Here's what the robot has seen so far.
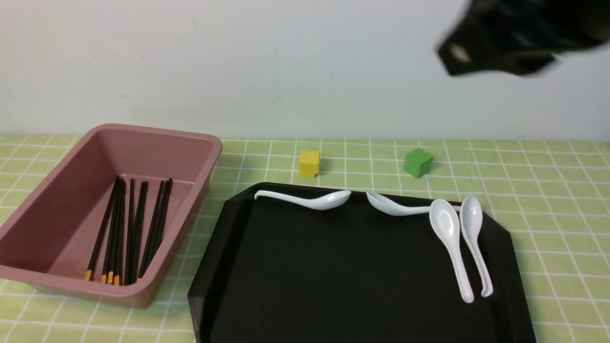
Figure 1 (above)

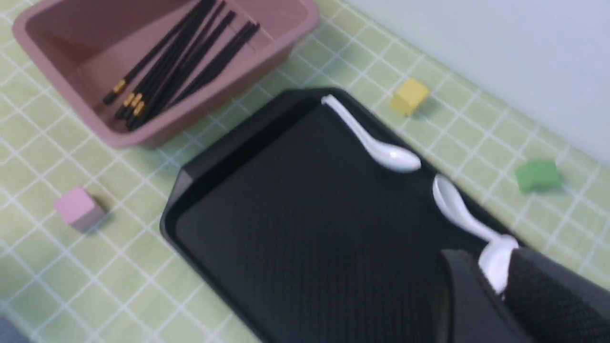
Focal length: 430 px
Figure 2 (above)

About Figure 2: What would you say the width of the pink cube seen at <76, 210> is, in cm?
roughly 5.1 cm
